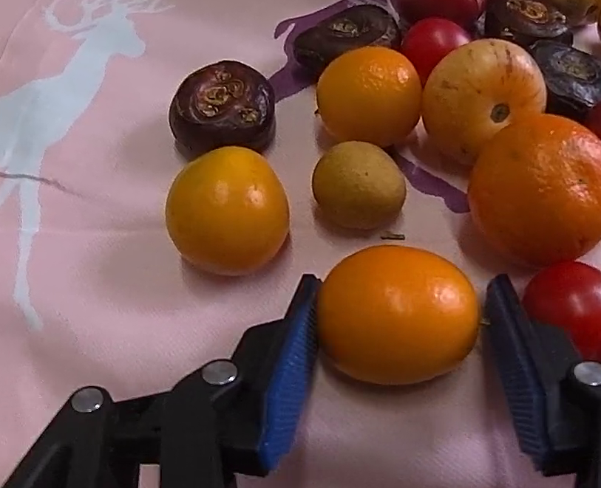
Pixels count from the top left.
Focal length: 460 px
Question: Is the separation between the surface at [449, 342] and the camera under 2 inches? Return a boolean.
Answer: False

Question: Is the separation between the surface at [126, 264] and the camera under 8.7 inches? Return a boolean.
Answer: True

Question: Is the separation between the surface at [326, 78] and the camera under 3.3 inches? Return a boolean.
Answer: False

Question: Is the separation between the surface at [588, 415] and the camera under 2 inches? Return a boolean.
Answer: False

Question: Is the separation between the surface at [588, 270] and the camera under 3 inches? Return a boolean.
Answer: False

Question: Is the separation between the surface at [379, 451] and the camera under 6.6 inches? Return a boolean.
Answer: True

